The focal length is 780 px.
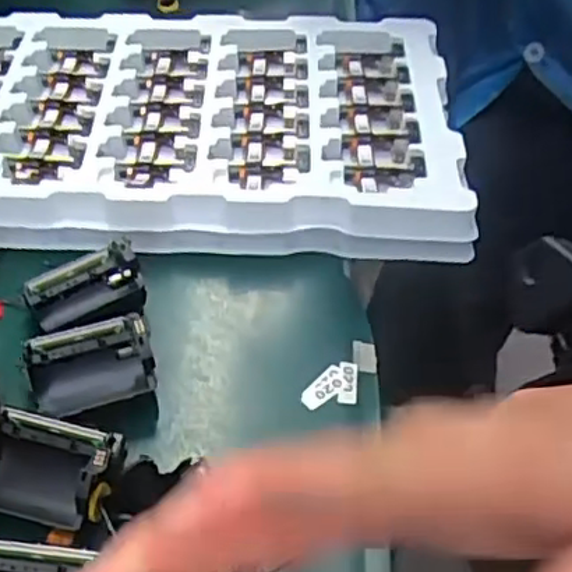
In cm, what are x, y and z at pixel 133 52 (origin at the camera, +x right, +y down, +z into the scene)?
(-12.4, -18.7, 63.8)

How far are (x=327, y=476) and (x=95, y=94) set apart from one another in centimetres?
49.9

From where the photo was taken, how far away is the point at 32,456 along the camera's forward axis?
38.5 centimetres

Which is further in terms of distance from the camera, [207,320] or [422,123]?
[422,123]

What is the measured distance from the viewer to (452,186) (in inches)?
20.77

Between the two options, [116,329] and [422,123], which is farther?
[422,123]

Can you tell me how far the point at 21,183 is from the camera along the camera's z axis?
50.8 cm

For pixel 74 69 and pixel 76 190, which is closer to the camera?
pixel 76 190

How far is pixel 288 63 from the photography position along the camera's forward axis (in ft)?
2.077

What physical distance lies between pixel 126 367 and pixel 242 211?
0.132m

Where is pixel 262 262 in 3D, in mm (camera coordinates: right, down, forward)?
(-16, -15, 523)

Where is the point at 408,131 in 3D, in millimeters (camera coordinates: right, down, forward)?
(85, -107, 574)

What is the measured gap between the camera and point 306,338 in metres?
0.478

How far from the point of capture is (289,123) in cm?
58.2

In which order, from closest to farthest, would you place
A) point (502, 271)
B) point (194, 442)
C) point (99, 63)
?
point (194, 442)
point (99, 63)
point (502, 271)

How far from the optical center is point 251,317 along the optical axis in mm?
485

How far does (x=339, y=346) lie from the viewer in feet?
1.561

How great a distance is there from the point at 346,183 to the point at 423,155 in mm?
55

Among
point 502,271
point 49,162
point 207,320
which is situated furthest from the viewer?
point 502,271

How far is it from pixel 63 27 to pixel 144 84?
0.335 feet

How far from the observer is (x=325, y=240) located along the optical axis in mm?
517

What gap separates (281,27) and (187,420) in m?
0.371
